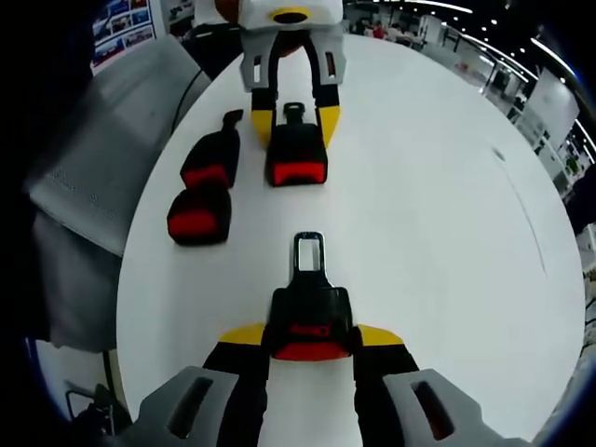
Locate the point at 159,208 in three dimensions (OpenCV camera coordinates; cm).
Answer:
(-15.8, -2.4, 17.4)

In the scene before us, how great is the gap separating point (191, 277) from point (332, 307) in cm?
11.6

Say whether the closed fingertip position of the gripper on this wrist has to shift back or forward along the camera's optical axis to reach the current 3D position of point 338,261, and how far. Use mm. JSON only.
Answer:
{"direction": "forward", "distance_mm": 26}

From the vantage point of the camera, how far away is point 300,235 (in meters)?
0.16

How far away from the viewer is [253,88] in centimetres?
14.8

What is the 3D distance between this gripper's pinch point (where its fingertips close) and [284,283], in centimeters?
3.4

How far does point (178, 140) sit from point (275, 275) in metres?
0.25

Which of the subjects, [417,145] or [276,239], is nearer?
[276,239]

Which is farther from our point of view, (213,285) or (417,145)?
(417,145)

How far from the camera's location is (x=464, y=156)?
22.3 cm

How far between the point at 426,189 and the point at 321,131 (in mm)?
131

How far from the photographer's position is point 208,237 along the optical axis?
0.468 feet

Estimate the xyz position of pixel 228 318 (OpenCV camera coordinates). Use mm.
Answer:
(-56, 66, 130)

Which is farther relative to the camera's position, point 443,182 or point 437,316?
point 443,182

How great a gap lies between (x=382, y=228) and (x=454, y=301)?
100 mm

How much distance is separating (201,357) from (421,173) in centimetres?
28.4

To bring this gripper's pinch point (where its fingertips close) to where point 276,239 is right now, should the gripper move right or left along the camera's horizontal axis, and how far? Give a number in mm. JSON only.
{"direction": "left", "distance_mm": 27}

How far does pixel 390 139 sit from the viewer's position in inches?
8.76

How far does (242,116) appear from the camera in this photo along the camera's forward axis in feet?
0.80

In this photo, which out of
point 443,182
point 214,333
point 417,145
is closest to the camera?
point 214,333

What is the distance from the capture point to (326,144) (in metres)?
0.19

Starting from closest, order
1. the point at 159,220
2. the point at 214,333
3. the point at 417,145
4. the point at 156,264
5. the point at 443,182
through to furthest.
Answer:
the point at 214,333 → the point at 156,264 → the point at 159,220 → the point at 443,182 → the point at 417,145

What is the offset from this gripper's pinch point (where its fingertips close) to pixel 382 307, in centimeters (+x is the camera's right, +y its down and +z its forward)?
(5.5, -0.3, 0.9)

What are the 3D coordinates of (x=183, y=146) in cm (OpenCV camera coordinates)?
(-16.6, -11.6, 21.8)

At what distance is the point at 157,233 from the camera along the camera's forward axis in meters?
0.16

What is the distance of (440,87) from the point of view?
39.8cm

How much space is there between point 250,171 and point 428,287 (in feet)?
0.66
